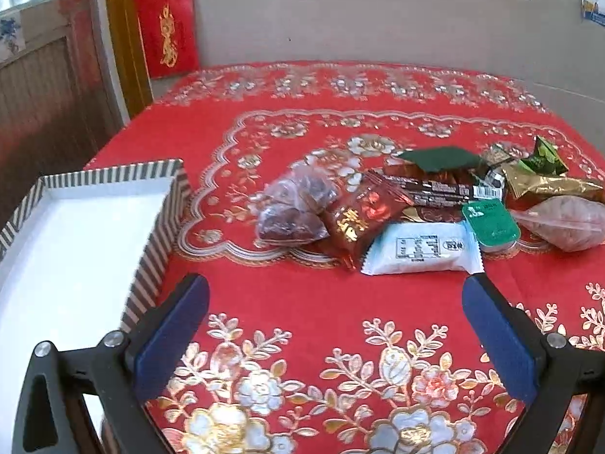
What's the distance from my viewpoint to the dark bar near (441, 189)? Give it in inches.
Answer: 10 inches
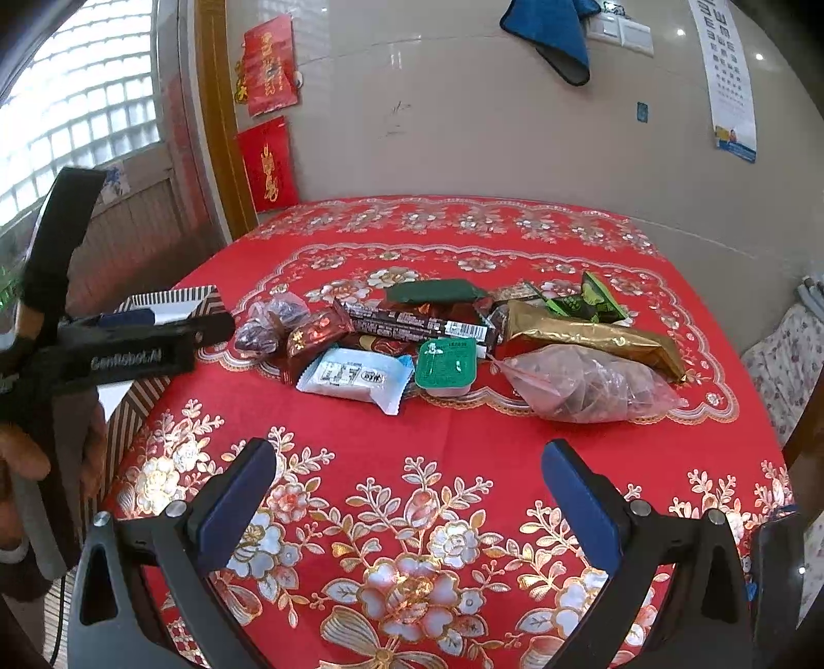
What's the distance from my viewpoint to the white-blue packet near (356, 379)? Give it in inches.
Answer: 9 inches
